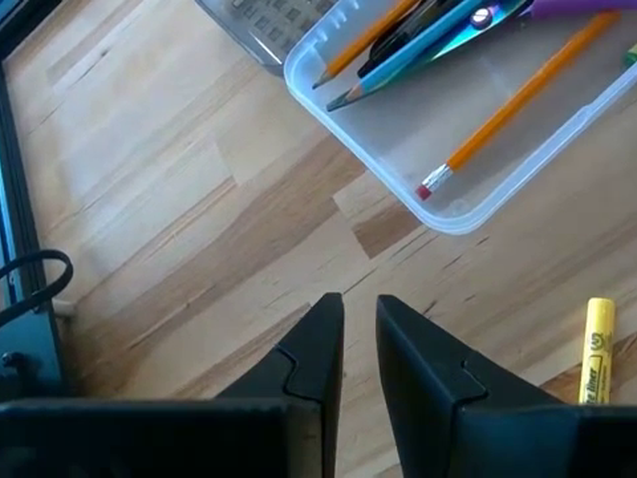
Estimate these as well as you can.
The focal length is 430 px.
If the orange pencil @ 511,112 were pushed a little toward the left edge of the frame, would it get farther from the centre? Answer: no
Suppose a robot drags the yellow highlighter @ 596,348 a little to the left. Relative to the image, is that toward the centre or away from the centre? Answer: toward the centre
